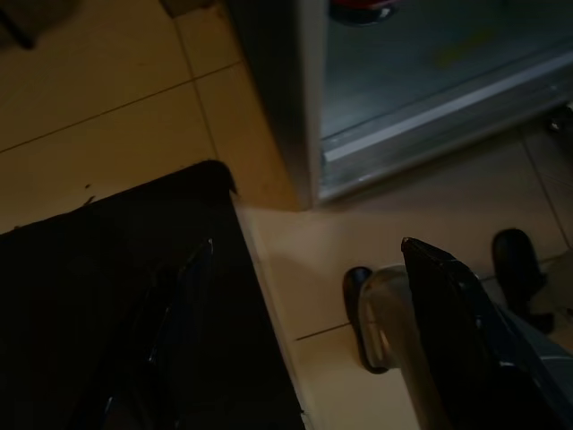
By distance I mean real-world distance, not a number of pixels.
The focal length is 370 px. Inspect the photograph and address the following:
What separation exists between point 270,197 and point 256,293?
17.2 centimetres

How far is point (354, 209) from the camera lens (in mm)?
640

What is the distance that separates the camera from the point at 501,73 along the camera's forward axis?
386 millimetres

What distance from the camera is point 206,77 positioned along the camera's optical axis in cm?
69.0

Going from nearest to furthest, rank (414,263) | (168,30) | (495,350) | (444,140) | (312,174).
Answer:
(495,350) → (414,263) → (312,174) → (444,140) → (168,30)

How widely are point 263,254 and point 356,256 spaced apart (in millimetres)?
164

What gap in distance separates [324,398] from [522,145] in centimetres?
56.2

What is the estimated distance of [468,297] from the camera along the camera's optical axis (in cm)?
7.5

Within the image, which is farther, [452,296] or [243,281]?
[243,281]

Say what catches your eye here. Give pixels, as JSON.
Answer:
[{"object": "black mat", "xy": [115, 295]}]

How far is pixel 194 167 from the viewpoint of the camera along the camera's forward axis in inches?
26.26

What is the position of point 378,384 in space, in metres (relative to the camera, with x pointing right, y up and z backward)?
(0.146, -0.297, -0.611)

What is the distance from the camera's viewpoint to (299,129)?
20.5 cm

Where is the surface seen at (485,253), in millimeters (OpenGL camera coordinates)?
(337, -74, -627)

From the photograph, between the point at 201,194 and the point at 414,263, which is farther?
the point at 201,194

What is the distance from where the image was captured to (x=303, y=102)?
0.17m

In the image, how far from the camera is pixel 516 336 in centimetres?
6.8

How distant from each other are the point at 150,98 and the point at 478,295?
2.434 feet
